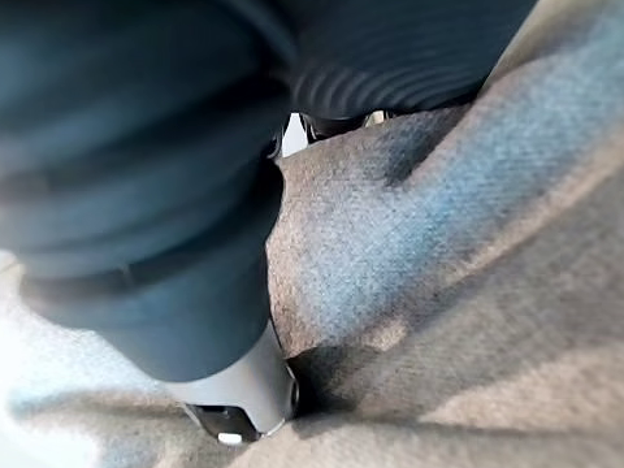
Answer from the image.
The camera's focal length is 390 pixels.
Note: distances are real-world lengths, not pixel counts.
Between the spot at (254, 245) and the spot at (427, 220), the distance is 44 mm.
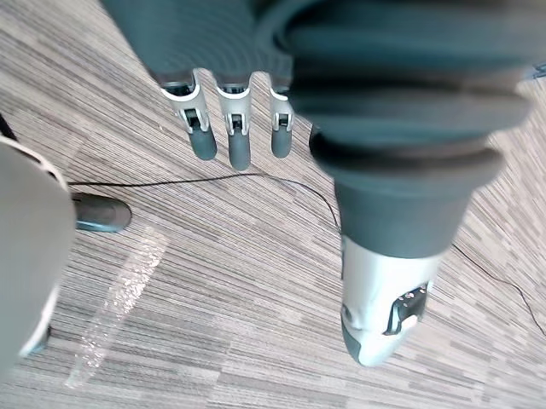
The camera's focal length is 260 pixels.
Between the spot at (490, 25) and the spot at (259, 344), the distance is 750 mm.
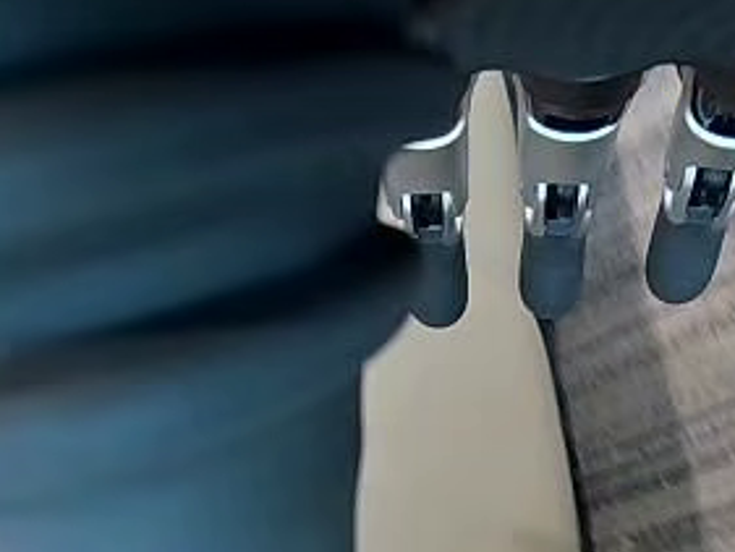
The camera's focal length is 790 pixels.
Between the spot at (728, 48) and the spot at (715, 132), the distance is 42 mm.
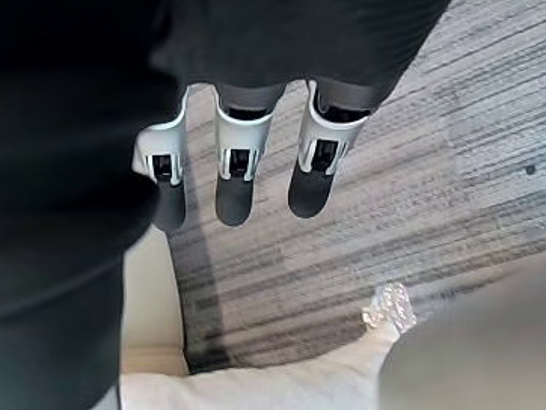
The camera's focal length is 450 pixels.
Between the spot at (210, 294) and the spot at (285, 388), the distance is 259 mm.
